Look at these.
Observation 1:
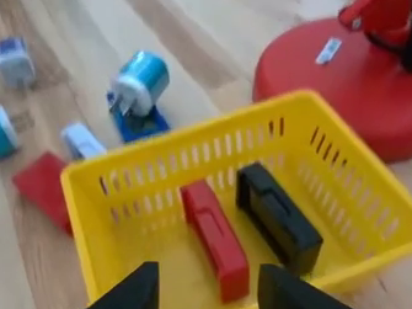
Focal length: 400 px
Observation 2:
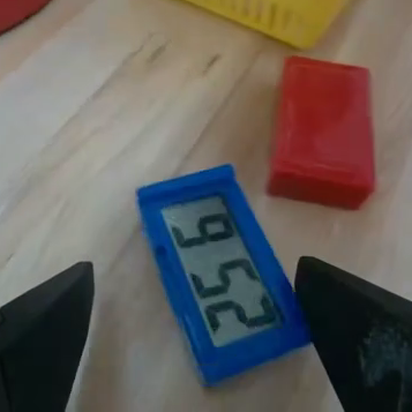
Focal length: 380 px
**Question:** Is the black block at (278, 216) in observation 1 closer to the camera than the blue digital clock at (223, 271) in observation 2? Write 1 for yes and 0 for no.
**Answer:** 0

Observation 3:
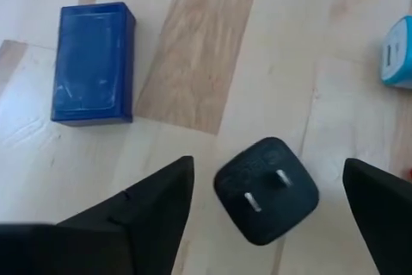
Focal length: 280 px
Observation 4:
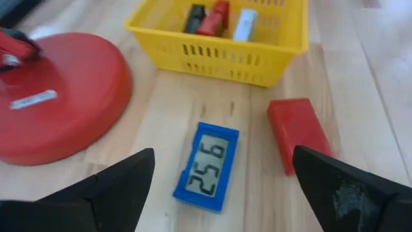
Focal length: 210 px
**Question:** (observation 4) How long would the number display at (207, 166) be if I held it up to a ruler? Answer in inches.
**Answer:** 2.4

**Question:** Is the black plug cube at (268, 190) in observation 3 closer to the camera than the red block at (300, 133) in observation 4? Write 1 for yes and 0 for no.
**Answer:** 1

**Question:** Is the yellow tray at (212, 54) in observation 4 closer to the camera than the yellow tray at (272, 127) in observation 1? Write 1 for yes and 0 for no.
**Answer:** 1

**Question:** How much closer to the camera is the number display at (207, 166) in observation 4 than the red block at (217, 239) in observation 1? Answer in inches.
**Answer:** 2.0

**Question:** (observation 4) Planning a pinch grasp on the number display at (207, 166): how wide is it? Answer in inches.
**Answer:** 1.2

